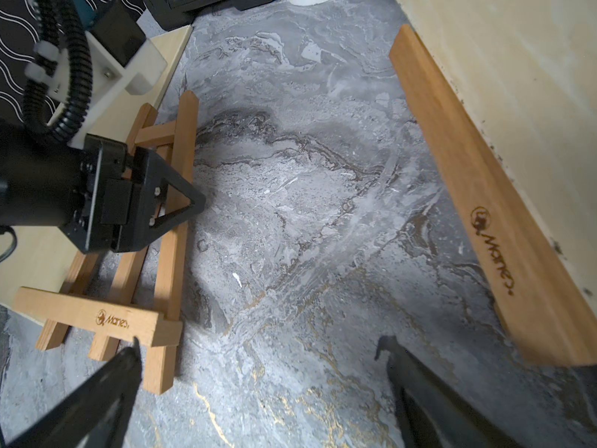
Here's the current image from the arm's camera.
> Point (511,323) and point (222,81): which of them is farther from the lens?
That would be point (222,81).
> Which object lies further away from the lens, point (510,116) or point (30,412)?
That would be point (30,412).
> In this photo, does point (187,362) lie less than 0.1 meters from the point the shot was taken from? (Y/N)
N
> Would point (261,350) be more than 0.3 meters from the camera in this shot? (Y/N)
N
